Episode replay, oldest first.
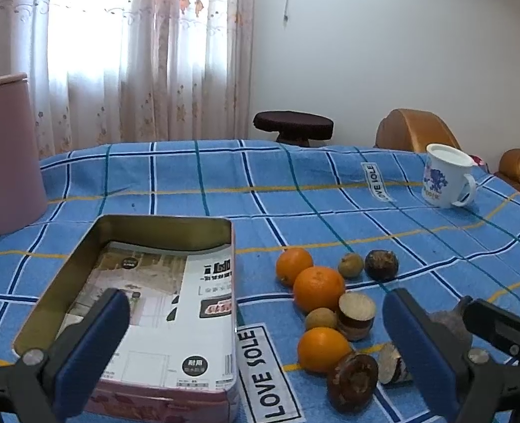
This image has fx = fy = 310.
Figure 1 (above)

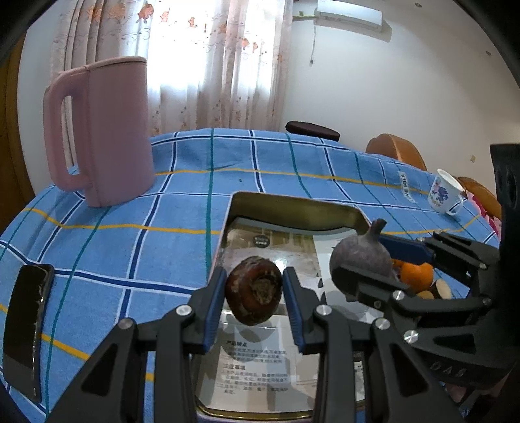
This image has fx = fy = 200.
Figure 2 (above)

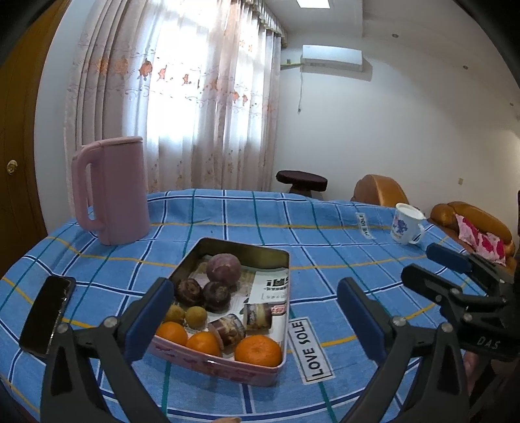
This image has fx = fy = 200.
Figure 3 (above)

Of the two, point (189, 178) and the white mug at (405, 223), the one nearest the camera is the white mug at (405, 223).
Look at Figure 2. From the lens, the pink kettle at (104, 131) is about eighteen centimetres away.
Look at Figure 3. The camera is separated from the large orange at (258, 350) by sixteen centimetres.
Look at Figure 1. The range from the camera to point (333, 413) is seventeen centimetres.
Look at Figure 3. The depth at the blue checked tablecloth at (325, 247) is forty-two centimetres.
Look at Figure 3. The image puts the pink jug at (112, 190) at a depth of thirty-one centimetres.
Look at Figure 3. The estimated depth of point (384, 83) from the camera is one hundred seventy-one centimetres.
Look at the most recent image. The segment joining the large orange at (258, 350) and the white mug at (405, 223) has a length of fifty-two centimetres.
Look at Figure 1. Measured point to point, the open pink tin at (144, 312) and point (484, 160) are three hundred one centimetres apart.
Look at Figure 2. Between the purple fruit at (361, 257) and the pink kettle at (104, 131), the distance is thirty-one centimetres.
